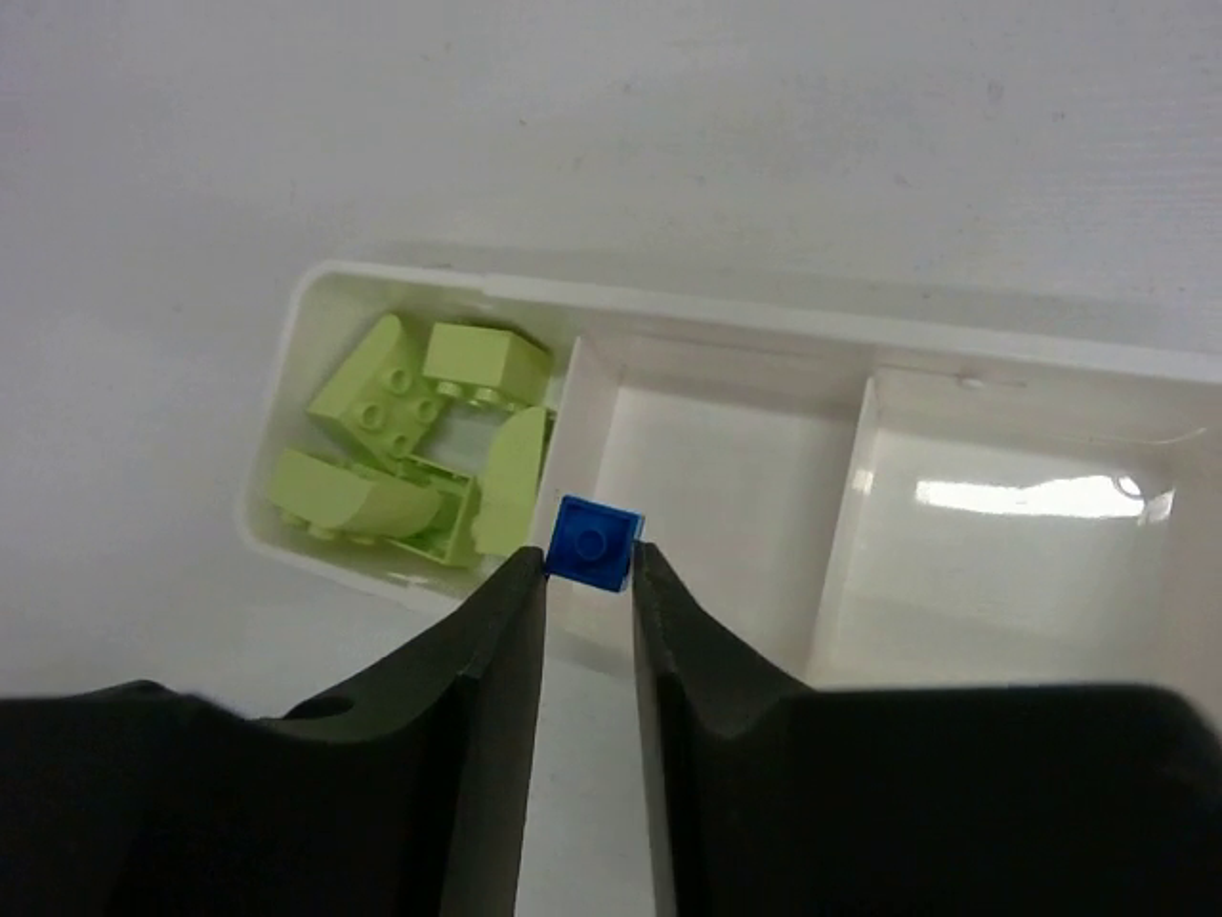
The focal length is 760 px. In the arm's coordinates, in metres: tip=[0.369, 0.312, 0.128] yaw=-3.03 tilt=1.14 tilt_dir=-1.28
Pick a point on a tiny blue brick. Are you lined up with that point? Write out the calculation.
Tiny blue brick: at (592, 535)
Going straight down, the gripper lands at: (588, 561)
Offset right in the image ≈ 0.002 m
Offset up in the image ≈ 0.005 m
Image right, in the arm's axes = (cos(yaw), sin(yaw)) = (cos(-3.03), sin(-3.03)) = (-0.994, -0.111)
Image up, in the arm's axes = (-sin(yaw), cos(yaw)) = (0.111, -0.994)
Move = offset right * image right + offset up * image up = 0.002 * (-0.994, -0.111) + 0.005 * (0.111, -0.994) = (-0.001, -0.005) m
New position = tip + move = (0.369, 0.312) + (-0.001, -0.005) = (0.368, 0.307) m
Distance to move = sqrt((-0.001)^2 + (-0.005)^2) = 0.005 m
Lined up (within 0.02 m)? 0.005 < 0.02, so yes
